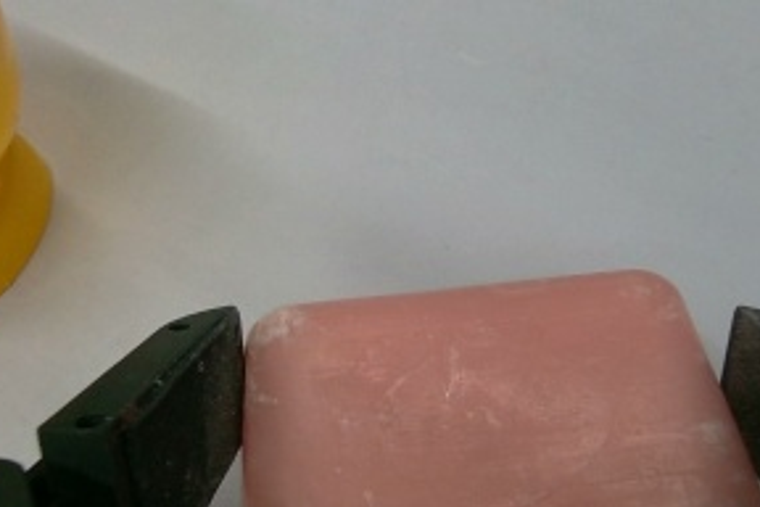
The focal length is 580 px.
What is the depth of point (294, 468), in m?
0.078
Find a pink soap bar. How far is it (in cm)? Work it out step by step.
Pixel: (500, 476)
Edges: (246, 481), (734, 430)
Size in the image = √((734 - 246)² + (481 - 430)²) = 491 px
Physical size ≈ 6.9 cm
Distance = focal length · physical size / size in the image = 580 · 6.9 / 491 = 8.2 cm
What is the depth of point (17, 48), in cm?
16.8
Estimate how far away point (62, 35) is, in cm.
17.1
